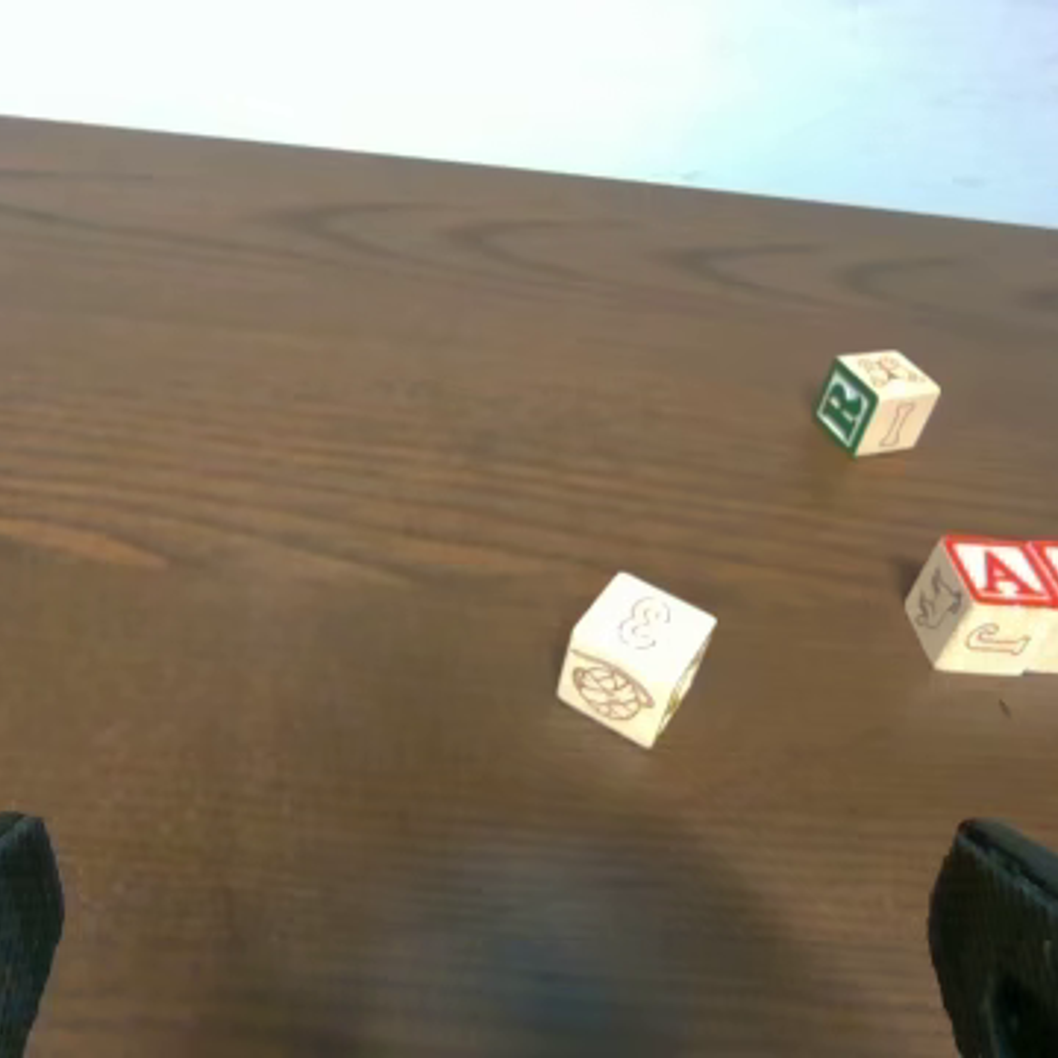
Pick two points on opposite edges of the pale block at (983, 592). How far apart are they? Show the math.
Actual size ≈ 4.1 cm
Edges: (978, 670), (987, 538)
Size in the image = sqrt((987 - 978)^2 + (670 - 538)^2) = 132 px
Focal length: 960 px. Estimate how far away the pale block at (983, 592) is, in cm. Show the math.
Distance from the camera = focal length * actual size / size in the image = 960 * 4.1 / 132 = 29.8 cm
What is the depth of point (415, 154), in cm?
59.0
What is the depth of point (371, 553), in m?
0.30
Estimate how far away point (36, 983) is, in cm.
9.3
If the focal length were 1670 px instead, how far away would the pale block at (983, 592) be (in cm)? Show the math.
Distance from the camera = focal length * actual size / size in the image = 1670 * 4.1 / 132 = 51.9 cm
